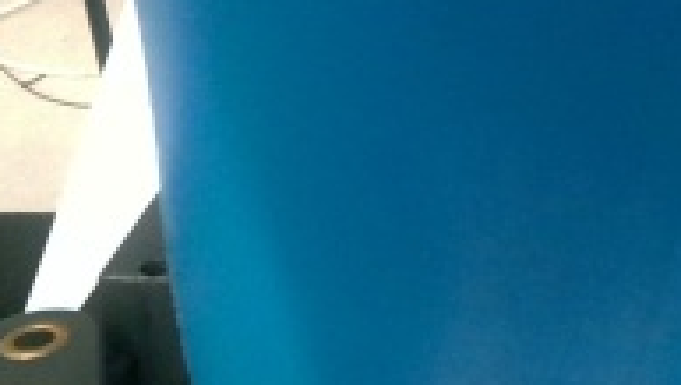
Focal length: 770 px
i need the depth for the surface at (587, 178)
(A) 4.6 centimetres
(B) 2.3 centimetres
(A)

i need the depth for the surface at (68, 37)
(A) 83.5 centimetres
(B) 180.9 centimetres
(B)

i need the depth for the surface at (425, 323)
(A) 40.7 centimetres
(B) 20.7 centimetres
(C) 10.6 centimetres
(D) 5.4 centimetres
(D)

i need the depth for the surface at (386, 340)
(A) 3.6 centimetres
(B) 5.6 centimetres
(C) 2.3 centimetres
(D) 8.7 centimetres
(B)

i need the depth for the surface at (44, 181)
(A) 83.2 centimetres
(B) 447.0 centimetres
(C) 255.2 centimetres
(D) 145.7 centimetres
(D)

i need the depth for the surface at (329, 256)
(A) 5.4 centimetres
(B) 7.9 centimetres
(A)

